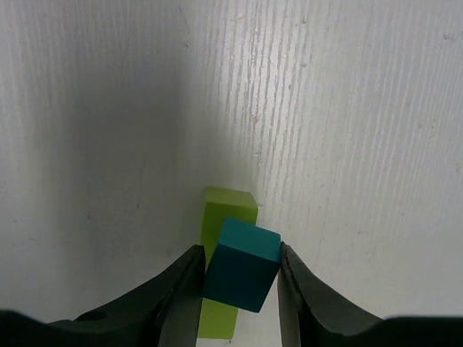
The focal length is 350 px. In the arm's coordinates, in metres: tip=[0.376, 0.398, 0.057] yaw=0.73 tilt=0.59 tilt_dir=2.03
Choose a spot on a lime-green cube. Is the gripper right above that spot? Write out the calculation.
Lime-green cube: pixel (223, 203)
Spot straight below the gripper: (241, 253)
Error right in the picture ≈ -0.005 m
Error up in the picture ≈ 0.018 m
Picture right, in the arm's axes = (cos(yaw), sin(yaw)) = (cos(0.73), sin(0.73)) = (0.745, 0.667)
Picture up, in the arm's axes = (-sin(yaw), cos(yaw)) = (-0.667, 0.745)
Move = error right × picture right + error up × picture up = -0.005 × (0.745, 0.667) + 0.018 × (-0.667, 0.745) = (-0.016, 0.010) m
New position = tip + move = (0.376, 0.398) + (-0.016, 0.010) = (0.360, 0.408) m
Length of the move = √((-0.016)² + 0.010²) = 0.019 m
Lined up (within 0.02 m)? 0.019 < 0.02, so yes
